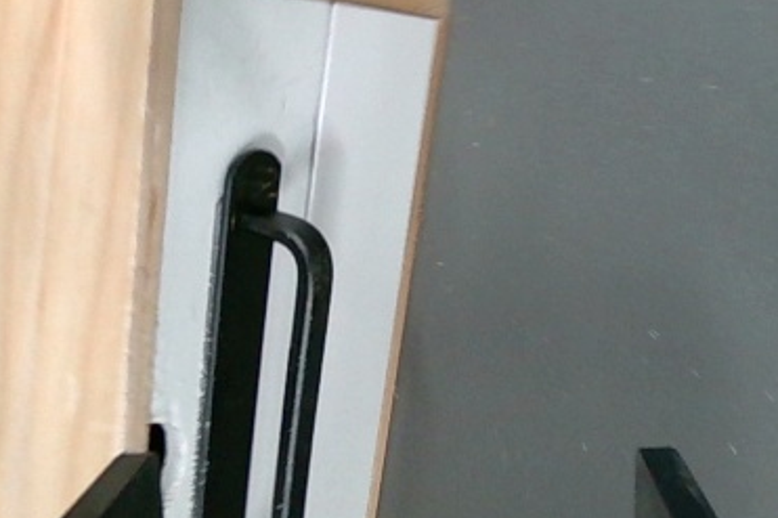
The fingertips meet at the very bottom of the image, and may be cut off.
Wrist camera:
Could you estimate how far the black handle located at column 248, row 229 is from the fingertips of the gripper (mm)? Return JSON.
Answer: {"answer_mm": 133}
